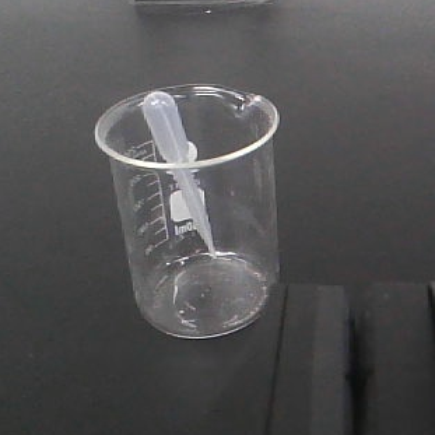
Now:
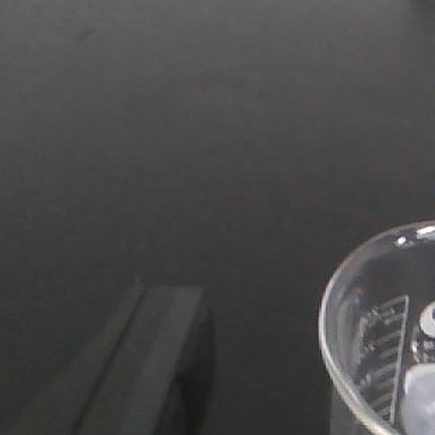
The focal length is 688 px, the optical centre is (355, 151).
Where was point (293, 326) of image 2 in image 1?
[92, 229]
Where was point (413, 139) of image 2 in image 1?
hidden
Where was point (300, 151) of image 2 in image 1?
[68, 132]
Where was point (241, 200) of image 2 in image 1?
[28, 171]
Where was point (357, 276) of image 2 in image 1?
[116, 124]
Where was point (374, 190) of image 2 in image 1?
hidden
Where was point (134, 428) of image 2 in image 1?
on the gripper
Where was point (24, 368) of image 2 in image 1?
out of view
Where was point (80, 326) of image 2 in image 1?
out of view
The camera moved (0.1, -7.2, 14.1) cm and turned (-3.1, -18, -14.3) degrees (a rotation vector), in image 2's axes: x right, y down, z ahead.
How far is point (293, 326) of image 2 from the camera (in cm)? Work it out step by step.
In image 1: (92, 229)
Lens distortion: small
With the camera's turn undone = (92, 229) rotated by (3.1, 18, 14.3) degrees = (313, 151)
Disparity in y = 151 - 326 = -175 px
Pixels from centre = 151 - 151 = 0 px
Depth = (focal length × move down - pixels from centre × move ahead) / disparity = (688 × (-7.2) - 0 × 14.1) / (-175) = (-4953.6 - 0) / (-175) = -4953.6 / (-175) = 28.3 cm
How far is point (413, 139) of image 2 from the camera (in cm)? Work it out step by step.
In image 1: hidden, so can't triangulate
Estimated depth ≈ 40.4 cm
